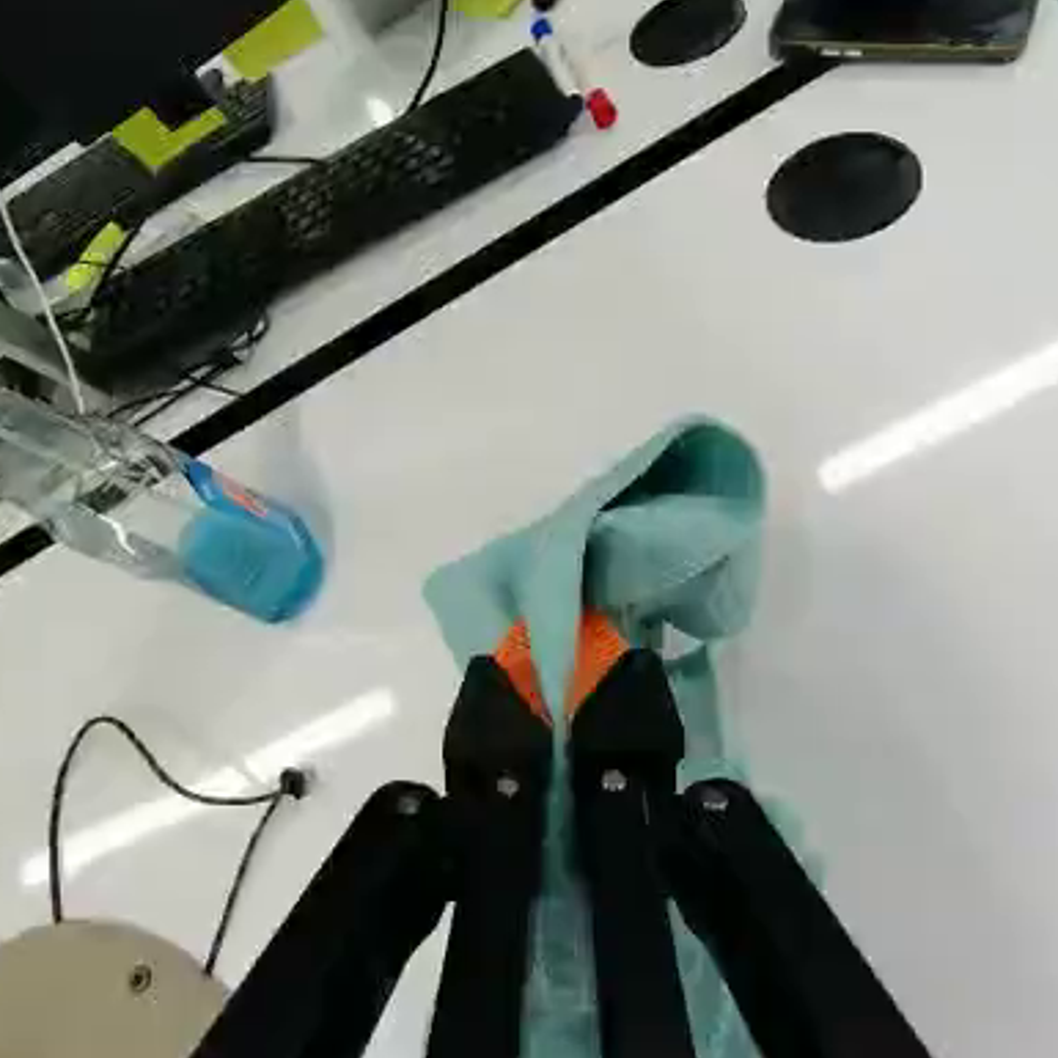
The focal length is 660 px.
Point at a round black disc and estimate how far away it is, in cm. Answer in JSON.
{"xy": [845, 185], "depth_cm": 41.2}
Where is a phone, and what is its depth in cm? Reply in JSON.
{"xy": [965, 15], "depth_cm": 42.0}
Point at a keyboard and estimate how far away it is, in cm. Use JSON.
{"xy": [174, 309], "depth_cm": 52.6}
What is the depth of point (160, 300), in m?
0.536
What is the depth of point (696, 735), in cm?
26.0
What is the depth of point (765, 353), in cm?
38.5
